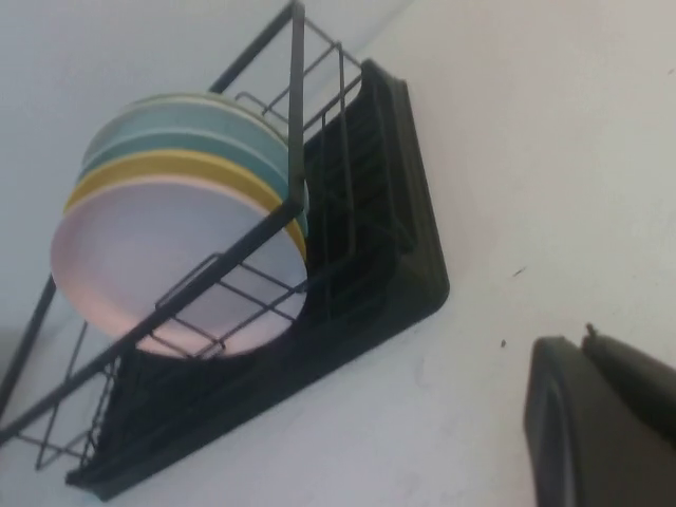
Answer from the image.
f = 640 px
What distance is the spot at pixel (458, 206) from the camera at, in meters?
approx. 0.450 m

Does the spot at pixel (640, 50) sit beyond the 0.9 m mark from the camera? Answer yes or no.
no

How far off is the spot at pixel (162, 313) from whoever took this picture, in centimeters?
approx. 43.9 cm

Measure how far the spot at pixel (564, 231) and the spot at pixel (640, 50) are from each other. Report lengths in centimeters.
approx. 12.9 cm

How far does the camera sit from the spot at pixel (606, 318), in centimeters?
approx. 31.6 cm

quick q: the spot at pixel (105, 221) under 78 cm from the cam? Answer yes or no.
yes

